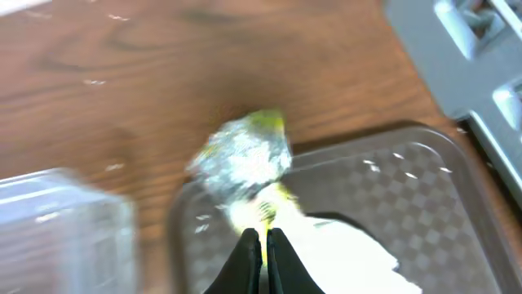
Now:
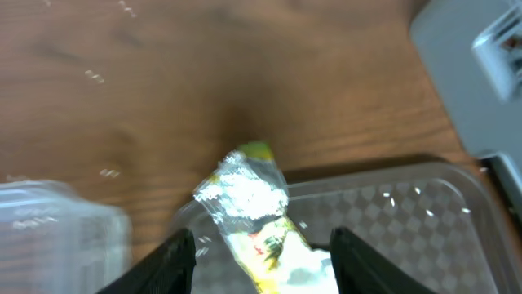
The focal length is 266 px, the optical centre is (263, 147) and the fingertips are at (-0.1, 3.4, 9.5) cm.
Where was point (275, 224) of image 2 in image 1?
[271, 189]
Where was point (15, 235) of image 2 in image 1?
[36, 229]
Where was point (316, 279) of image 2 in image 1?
[310, 240]
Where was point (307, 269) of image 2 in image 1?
[300, 231]
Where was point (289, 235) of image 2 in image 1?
[283, 202]
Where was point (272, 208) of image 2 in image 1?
[270, 172]
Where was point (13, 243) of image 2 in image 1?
[37, 235]
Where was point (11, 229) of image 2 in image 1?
[32, 223]
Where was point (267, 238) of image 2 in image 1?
[263, 202]
